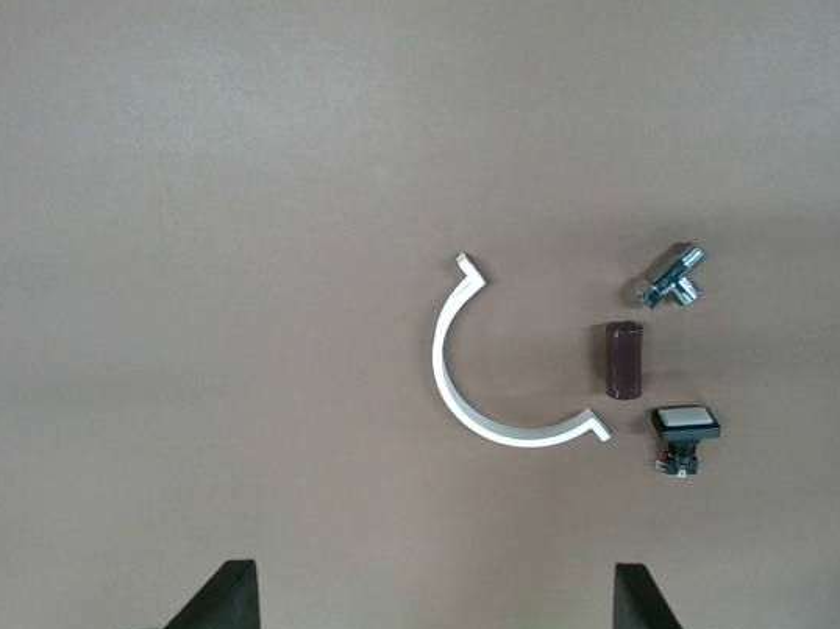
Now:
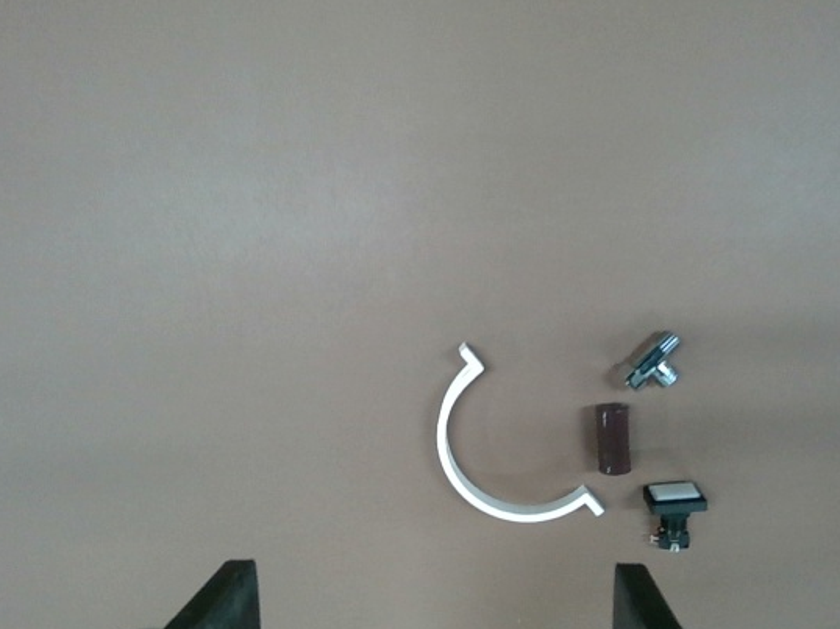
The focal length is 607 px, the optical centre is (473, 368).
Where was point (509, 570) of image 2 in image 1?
[508, 494]
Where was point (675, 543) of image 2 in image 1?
[682, 469]
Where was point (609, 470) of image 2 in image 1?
[618, 394]
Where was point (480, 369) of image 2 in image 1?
[480, 282]
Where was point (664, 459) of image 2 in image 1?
[676, 382]
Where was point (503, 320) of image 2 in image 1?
[507, 227]
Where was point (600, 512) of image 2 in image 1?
[606, 438]
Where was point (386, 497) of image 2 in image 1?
[377, 419]
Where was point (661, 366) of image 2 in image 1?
[681, 281]
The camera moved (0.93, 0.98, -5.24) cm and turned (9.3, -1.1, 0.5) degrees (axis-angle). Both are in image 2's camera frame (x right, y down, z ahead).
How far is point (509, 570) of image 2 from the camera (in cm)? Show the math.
In image 1: (508, 494)
Lens distortion: small
Corrected for the turn = (508, 494) rotated by (-9.3, 1.1, -0.5) degrees = (523, 601)
Disparity in y = 601 - 570 = 31 px
Pixels from centre = 601 - 368 = 233 px
Depth = (focal length * move down - pixels from centre * move ahead) / disparity = (607 * 0.98 - 233 * (-5.24)) / 31 = (594.86 - (-1220.92)) / 31 = 1815.78 / 31 = 58.6 cm
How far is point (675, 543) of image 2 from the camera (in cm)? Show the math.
In image 1: (682, 469)
Lens distortion: small
Corrected for the turn = (682, 469) rotated by (-9.3, 1.1, -0.5) degrees = (706, 573)
Disparity in x = 706 - 675 = 31 px
Pixels from centre = 706 - 473 = 233 px
Depth = (focal length * move right - pixels from centre * move ahead) / disparity = (607 * 0.93 - 233 * (-5.24)) / 31 = (564.51 - (-1220.92)) / 31 = 1785.43 / 31 = 57.6 cm
